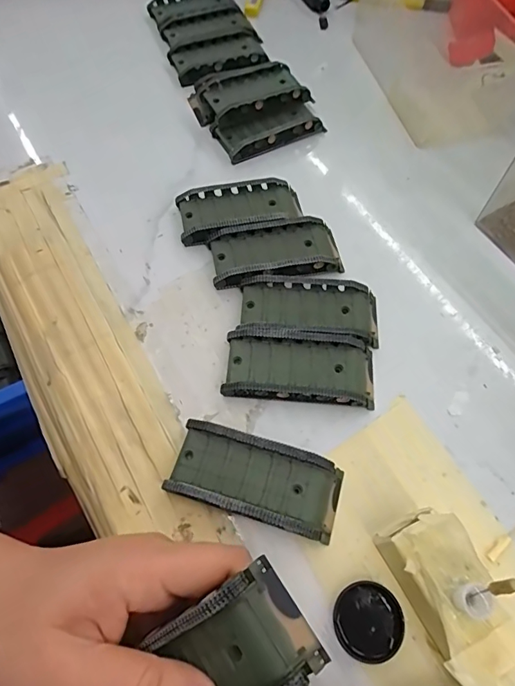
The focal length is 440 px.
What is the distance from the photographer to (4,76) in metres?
0.484

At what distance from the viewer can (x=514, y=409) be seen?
29.1 cm

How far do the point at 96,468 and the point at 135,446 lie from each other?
25 mm

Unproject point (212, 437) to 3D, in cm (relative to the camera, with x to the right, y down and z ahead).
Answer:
(-2.7, 5.7, 26.5)

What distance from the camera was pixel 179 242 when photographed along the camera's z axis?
0.346m

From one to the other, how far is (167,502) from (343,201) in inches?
10.65

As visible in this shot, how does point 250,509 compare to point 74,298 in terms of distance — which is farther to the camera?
point 74,298

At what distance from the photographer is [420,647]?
230 mm

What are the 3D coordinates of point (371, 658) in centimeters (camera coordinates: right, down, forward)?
(5.8, 16.0, 22.5)

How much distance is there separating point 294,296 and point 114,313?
5.02 inches

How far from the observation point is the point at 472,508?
0.263 m

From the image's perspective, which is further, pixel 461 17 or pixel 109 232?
pixel 461 17

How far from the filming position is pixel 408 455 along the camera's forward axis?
0.907ft

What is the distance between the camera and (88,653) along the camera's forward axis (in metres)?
0.165

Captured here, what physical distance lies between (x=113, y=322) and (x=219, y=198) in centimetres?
13.1

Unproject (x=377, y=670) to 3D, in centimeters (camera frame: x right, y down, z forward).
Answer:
(6.1, 16.5, 22.3)

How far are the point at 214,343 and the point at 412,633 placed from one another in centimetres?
20.3

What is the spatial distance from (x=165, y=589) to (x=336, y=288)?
21.4cm

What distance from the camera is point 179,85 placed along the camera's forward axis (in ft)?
1.442

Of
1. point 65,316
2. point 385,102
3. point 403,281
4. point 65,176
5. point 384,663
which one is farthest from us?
point 385,102

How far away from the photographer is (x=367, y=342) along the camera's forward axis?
30.0 cm

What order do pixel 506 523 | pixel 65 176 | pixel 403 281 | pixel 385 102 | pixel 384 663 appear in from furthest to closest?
pixel 385 102
pixel 65 176
pixel 403 281
pixel 506 523
pixel 384 663

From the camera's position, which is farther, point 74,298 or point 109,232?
point 109,232
